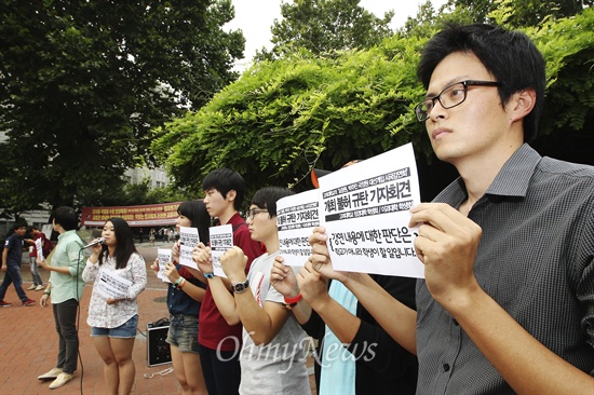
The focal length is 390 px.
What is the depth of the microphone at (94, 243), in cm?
419.9
